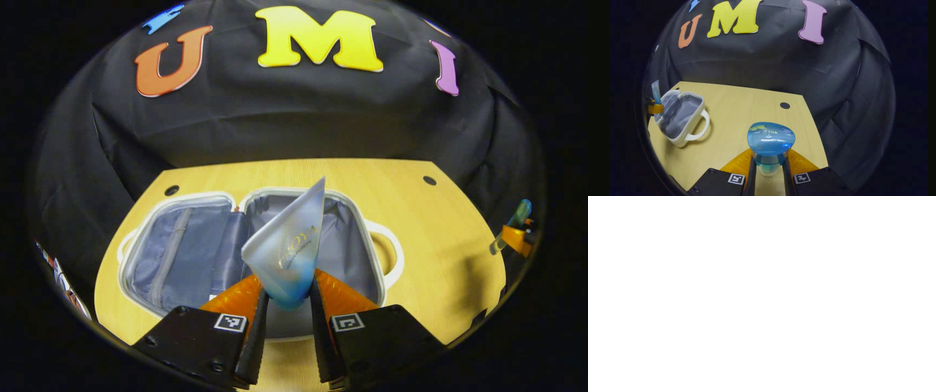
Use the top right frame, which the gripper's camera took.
(1) Does pixel (790, 56) lie farther from the camera than the suitcase located at (680, 119)?
Solution: yes
(2) Who is nearer to the camera, the bottle located at (770, 149) or pixel (768, 110)?
Solution: the bottle located at (770, 149)
(3) Given 580 millimeters, is pixel (815, 148) nearer the camera than that?
Solution: yes
(4) What is the distance between the camera and pixel (840, 38) (millimetres)?
Solution: 460 millimeters
(5) Depth of pixel (719, 106) from the viewer (millimetres)?
Solution: 515 millimeters
(6) Which has the larger distance to the camera, pixel (852, 118) or pixel (740, 165)?
Solution: pixel (852, 118)
(7) How much is the distance from the suitcase located at (680, 119) to pixel (840, 38) (millimetres)?
Solution: 1018 millimeters
